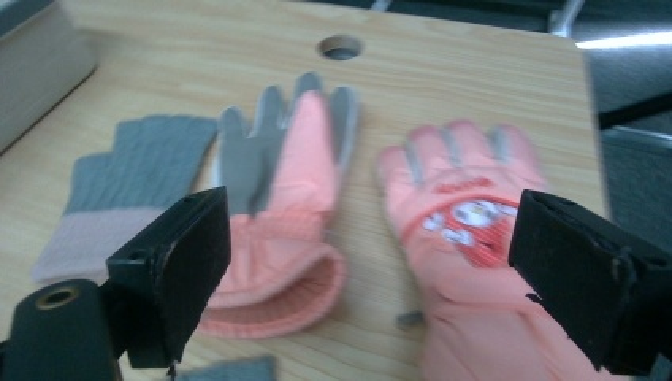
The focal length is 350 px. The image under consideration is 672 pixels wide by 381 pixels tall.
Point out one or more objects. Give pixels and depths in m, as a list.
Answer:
- grey rectangular bin (32, 64): 0.305 m

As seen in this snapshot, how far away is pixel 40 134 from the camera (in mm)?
316

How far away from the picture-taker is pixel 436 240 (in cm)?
20.6

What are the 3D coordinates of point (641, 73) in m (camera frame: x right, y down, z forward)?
(1.118, -0.425, 1.252)

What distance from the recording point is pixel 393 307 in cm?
21.5

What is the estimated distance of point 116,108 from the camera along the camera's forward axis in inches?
13.11

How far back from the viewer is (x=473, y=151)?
22.9 cm

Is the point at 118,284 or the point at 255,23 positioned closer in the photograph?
the point at 118,284

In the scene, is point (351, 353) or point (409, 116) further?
point (409, 116)

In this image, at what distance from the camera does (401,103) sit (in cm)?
32.2

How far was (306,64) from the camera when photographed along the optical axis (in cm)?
36.2

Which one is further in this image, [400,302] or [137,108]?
[137,108]

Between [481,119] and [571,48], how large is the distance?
15.8cm

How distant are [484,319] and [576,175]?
173 mm

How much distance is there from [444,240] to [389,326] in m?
0.062

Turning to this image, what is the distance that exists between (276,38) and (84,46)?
0.640 feet

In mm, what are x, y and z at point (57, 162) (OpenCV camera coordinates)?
(-240, -24, 295)

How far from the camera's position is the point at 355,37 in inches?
15.20
